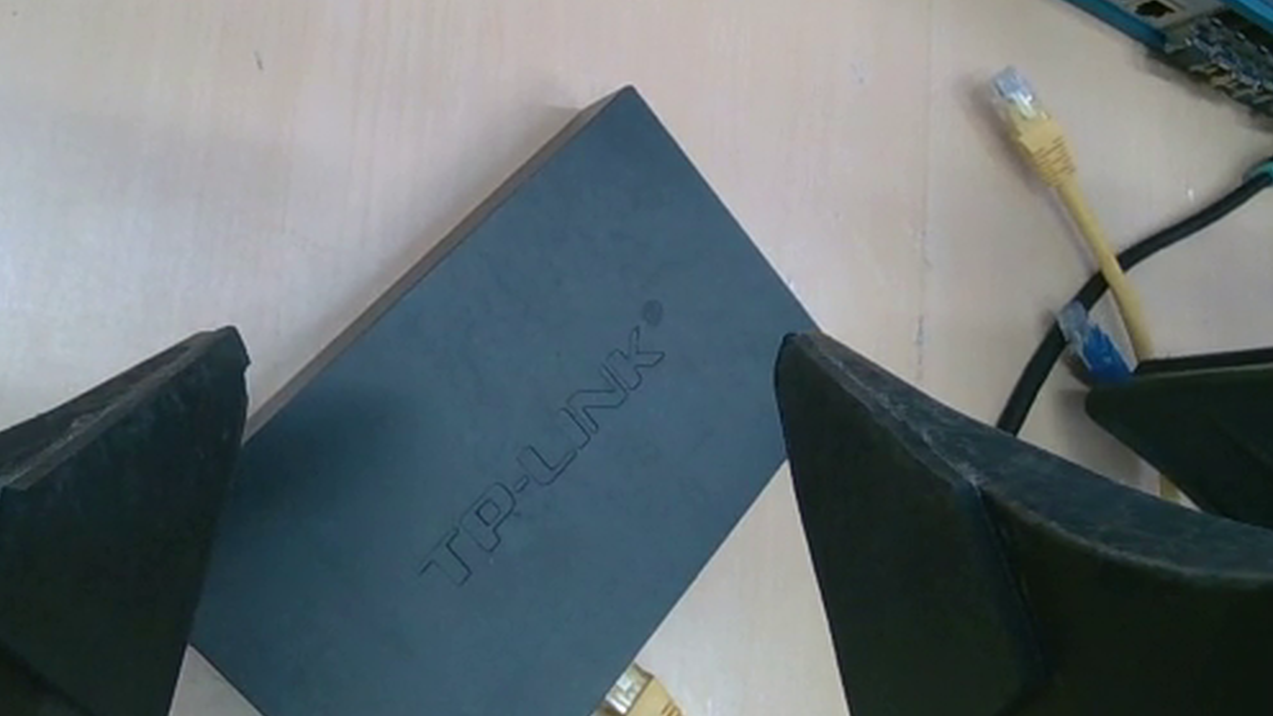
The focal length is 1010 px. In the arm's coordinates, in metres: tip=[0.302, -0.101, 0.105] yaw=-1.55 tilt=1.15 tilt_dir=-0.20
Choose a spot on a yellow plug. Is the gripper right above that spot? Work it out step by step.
Yellow plug: at (637, 701)
Spot straight below the gripper: (380, 382)
Gap right in the picture ≈ 0.068 m
Gap up in the picture ≈ -0.073 m
Picture right, in the arm's axes = (cos(yaw), sin(yaw)) = (cos(-1.55), sin(-1.55)) = (0.021, -1.000)
Picture up, in the arm's axes = (-sin(yaw), cos(yaw)) = (1.000, 0.021)
Move = gap right * picture right + gap up * picture up = 0.068 * (0.021, -1.000) + (-0.073) * (1.000, 0.021) = (-0.072, -0.070) m
Goal = tip + move = (0.302, -0.101) + (-0.072, -0.070) = (0.230, -0.171) m
Distance to move = sqrt((-0.072)^2 + (-0.070)^2) = 0.100 m
Lined up (within 0.02 m)? 0.100 >= 0.02, so no
